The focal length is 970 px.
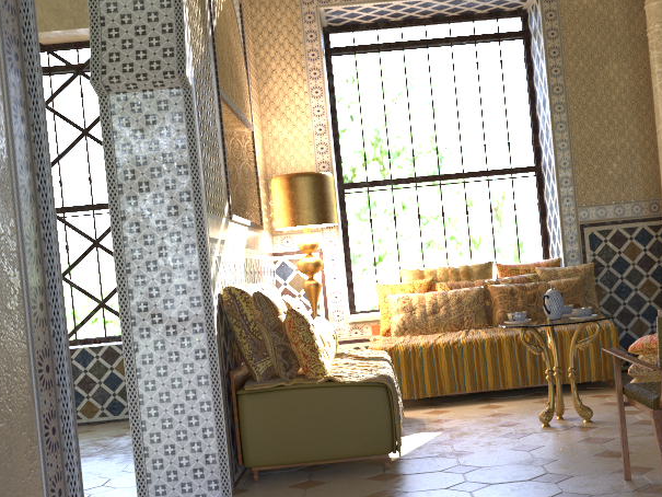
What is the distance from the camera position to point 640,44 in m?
12.2

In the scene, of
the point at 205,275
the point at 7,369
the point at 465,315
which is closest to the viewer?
the point at 7,369

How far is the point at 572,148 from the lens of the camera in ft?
40.1

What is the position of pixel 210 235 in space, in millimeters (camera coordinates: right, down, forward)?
(-942, -96, 7727)

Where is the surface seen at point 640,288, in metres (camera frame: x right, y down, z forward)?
(3.96, 0.51, 12.13)

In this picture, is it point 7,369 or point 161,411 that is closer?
point 7,369

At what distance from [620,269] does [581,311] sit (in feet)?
12.5

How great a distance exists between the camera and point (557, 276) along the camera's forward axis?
11717 millimetres

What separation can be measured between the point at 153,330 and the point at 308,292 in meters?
4.25

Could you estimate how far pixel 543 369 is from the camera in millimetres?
10830

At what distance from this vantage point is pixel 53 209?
3904 millimetres

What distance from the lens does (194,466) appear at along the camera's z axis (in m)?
7.33

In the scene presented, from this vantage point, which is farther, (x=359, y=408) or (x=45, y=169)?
(x=359, y=408)

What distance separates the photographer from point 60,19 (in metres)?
12.6

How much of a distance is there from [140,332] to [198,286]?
1.81ft

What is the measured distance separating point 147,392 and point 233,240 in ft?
6.67

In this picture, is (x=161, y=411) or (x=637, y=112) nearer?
(x=161, y=411)

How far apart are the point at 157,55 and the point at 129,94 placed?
0.37 m

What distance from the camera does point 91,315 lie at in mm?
12821

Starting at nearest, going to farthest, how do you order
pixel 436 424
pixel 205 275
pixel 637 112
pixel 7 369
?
pixel 7 369 < pixel 205 275 < pixel 436 424 < pixel 637 112

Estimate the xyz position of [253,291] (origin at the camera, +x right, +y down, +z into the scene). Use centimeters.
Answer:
(-65, 37, 826)

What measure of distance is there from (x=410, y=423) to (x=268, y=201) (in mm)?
3739

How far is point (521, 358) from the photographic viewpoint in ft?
35.5
